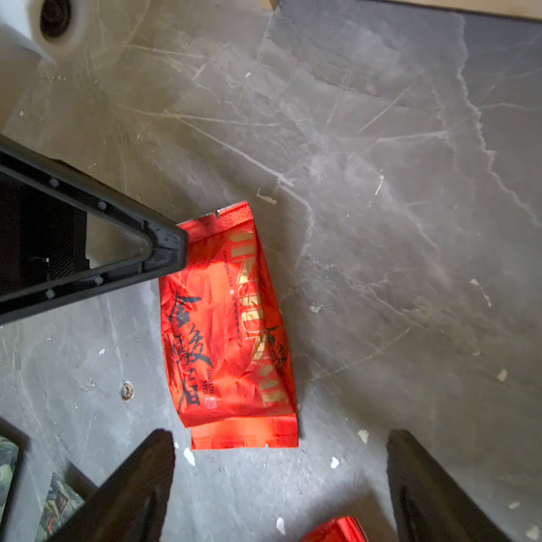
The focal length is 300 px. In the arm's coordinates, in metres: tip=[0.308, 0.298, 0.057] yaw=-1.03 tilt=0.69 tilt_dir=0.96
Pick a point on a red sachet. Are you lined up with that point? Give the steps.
Red sachet: pixel (221, 322)
Spot straight below the gripper: (312, 405)
Offset right in the picture ≈ -0.034 m
Offset up in the picture ≈ 0.035 m
Picture right, in the arm's axes = (cos(yaw), sin(yaw)) = (cos(-1.03), sin(-1.03)) = (0.515, -0.857)
Picture up, in the arm's axes = (-sin(yaw), cos(yaw)) = (0.857, 0.515)
Move = offset right * picture right + offset up * picture up = -0.034 * (0.515, -0.857) + 0.035 * (0.857, 0.515) = (0.012, 0.047) m
Target = tip + move = (0.308, 0.298) + (0.012, 0.047) = (0.320, 0.345) m
Length of the move = sqrt(0.012^2 + 0.047^2) = 0.049 m
Lined up (within 0.02 m)? 0.049 >= 0.02, so no
